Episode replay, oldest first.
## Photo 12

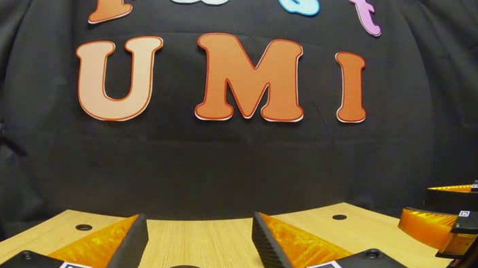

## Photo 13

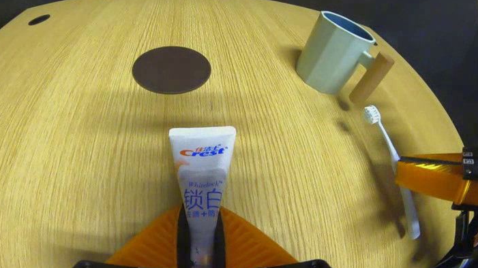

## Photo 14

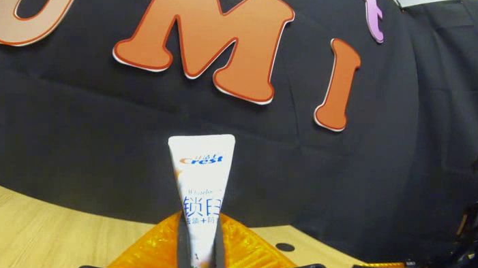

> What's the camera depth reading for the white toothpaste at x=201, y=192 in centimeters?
~12.3 centimeters
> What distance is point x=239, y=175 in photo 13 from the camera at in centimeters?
~18.5 centimeters
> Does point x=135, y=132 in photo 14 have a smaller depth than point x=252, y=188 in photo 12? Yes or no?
yes
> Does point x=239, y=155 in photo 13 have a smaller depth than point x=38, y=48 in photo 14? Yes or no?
yes
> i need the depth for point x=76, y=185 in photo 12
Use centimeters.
~59.0 centimeters
